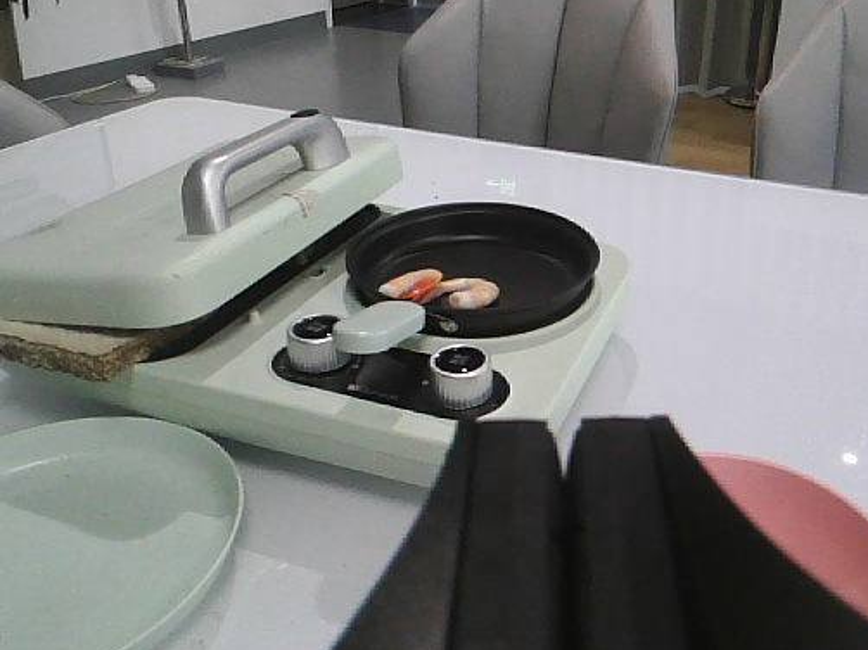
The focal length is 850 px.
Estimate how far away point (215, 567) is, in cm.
38.1
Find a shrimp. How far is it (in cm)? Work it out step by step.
Pixel: (417, 284)
Endpoints: (385, 295), (437, 282)
Apparent span = sqrt((437 - 385)**2 + (295 - 282)**2) = 54 px
Real span ~ 3.4 cm
Distance from the camera = focal length * real span / apparent span = 850 * 3.4 / 54 = 53.5 cm
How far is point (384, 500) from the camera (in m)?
0.455
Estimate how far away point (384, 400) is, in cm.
43.6
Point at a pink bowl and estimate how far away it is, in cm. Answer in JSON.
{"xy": [842, 548], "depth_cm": 37.9}
